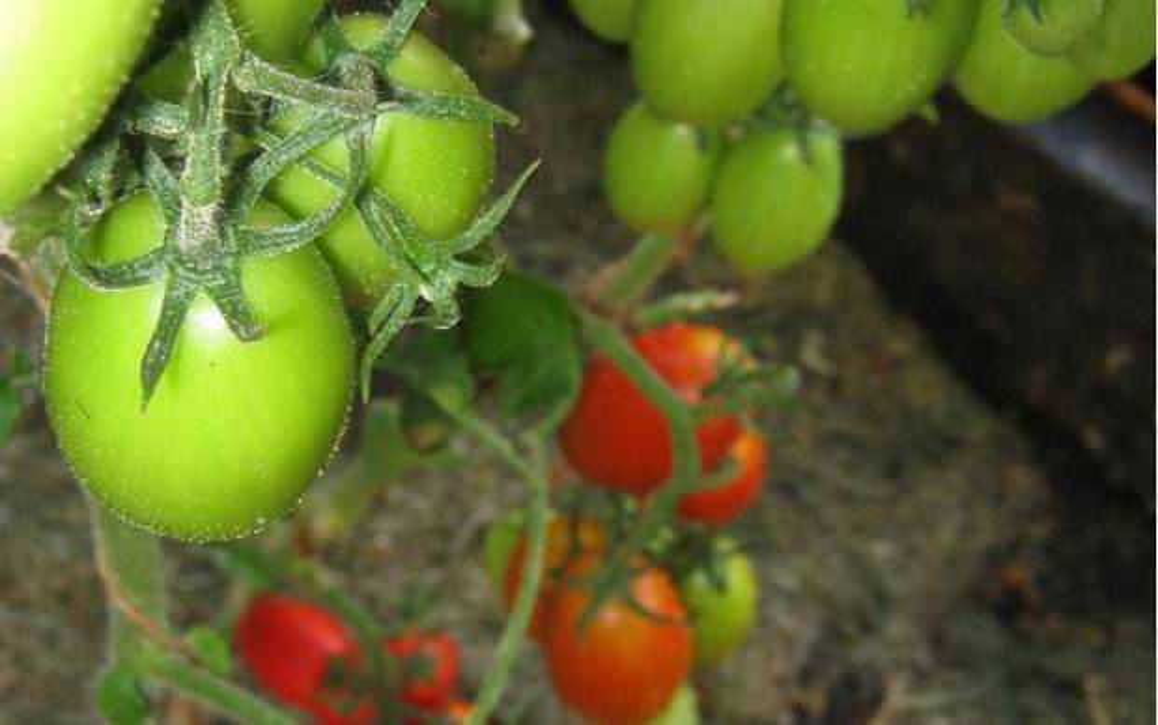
How far does the ripe red tomato seen at (635, 421) lie from the point of view of this shot? Tell me briefly. -> 24.2 inches from the camera.
What is the distance between the camera and the green leaf seen at (525, 344)? Tell me briefly. -> Looks like 21.2 inches.
Between the point at (720, 77) and the ripe red tomato seen at (635, 421), how far is it? Tell me briefly. -> ~6.7 inches
What distance is the large green tomato seen at (206, 389) from the camera at? Tell me briefly. -> 13.7 inches.
Is the point at (1013, 316) at less than 80 inches from the camera? Yes or no? -> Yes.
How far off is the point at (720, 77) from whoever took this picture? Answer in a sentence. -> It's roughly 18.1 inches from the lens.
Tell me the distance between the camera and the point at (28, 477). Tell me briefly. -> 30.1 inches, roughly.
